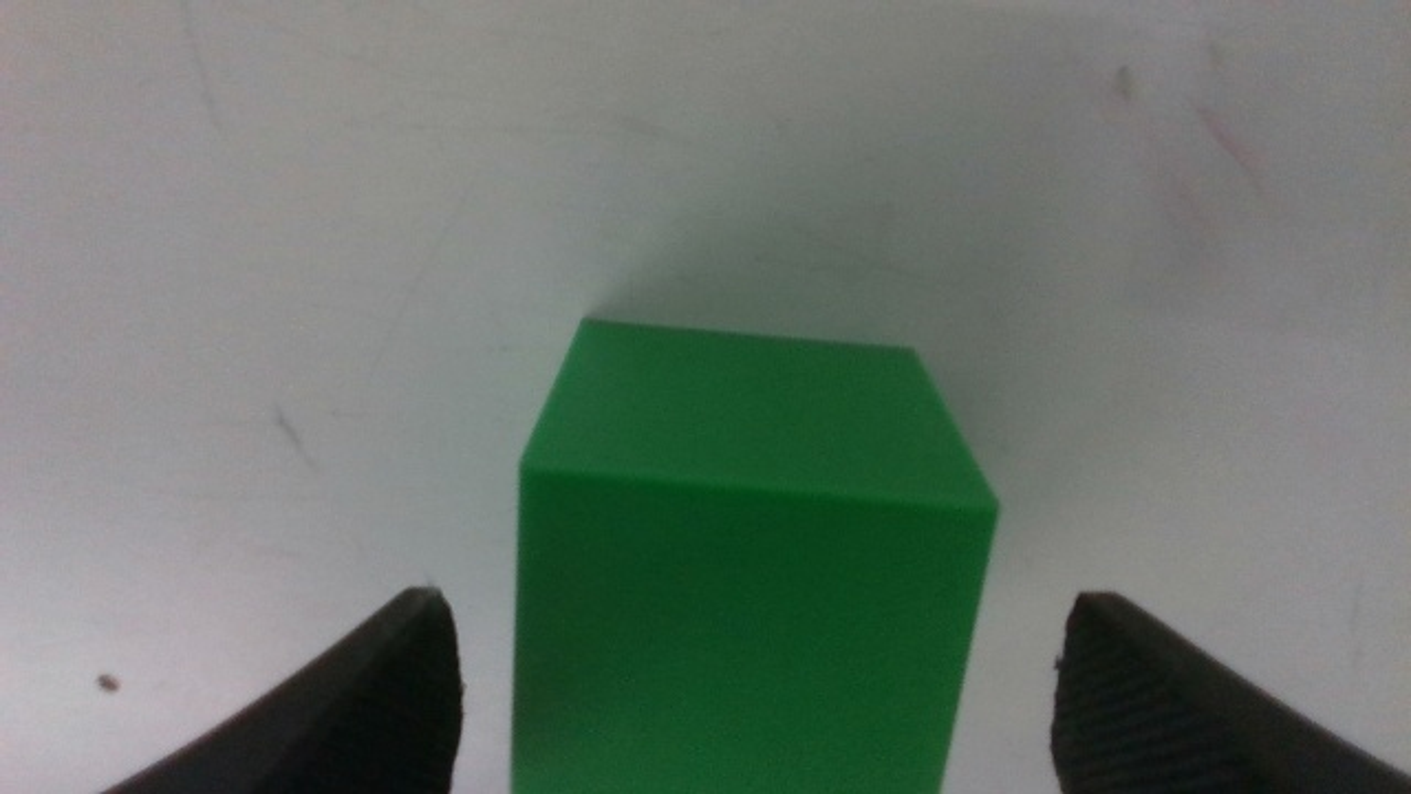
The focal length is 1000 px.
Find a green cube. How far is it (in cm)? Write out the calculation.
Position in the image: (757, 499)
Edge pixels: (518, 555), (983, 570)
Size in pixels = sqrt((983 - 518)^2 + (570 - 555)^2) = 465 px
Actual size ≈ 5.5 cm
Distance = focal length * actual size / size in pixels = 1000 * 5.5 / 465 = 11.8 cm
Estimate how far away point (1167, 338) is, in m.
0.158
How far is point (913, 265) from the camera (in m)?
0.152
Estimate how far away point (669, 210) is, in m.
0.149
